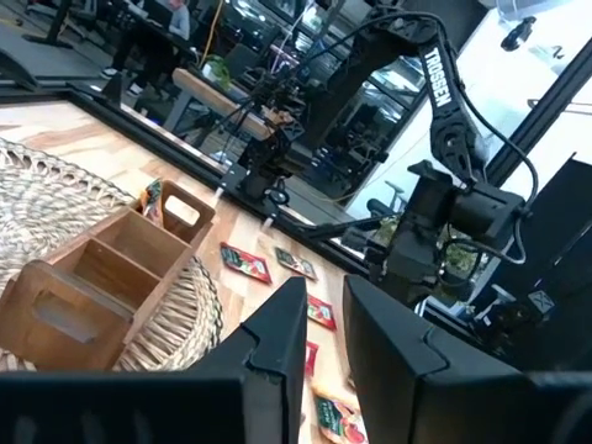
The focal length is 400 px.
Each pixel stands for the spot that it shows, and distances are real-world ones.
- distance between the spot at pixel 431,199 and the spot at pixel 138,226: 36.0 cm
- the spot at pixel 431,199 observed depth: 52.6 cm
- the spot at pixel 213,279 observed depth: 47.6 cm
- distance between the spot at pixel 139,73 and the spot at pixel 542,20: 440.2 cm
- depth at the spot at pixel 508,286: 275.7 cm
- nearer the camera, the spot at pixel 138,226 or the spot at pixel 542,20: the spot at pixel 138,226
- the spot at pixel 139,73 z distance from camera: 423.7 cm
- sensor-to-spot at pixel 484,197 distance: 48.9 cm
